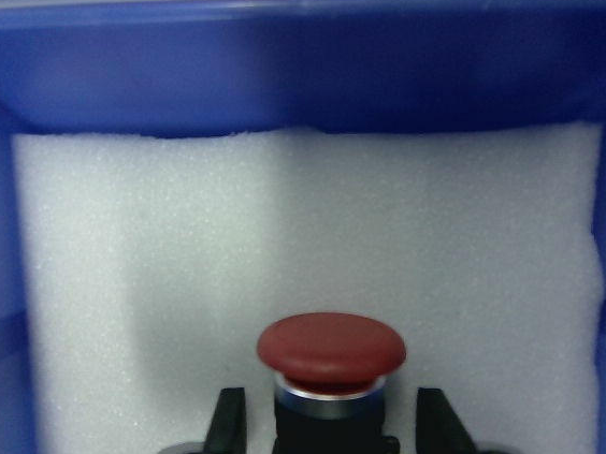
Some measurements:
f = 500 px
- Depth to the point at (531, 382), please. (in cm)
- It's about 16.8cm away.
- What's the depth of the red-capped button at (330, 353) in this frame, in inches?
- The depth is 5.2in.
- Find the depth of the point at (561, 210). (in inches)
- The point at (561, 210) sits about 6.4in away.
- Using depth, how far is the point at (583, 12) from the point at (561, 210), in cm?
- It comes to 6.7cm.
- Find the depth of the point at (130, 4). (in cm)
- The depth is 11.8cm.
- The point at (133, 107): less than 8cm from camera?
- No
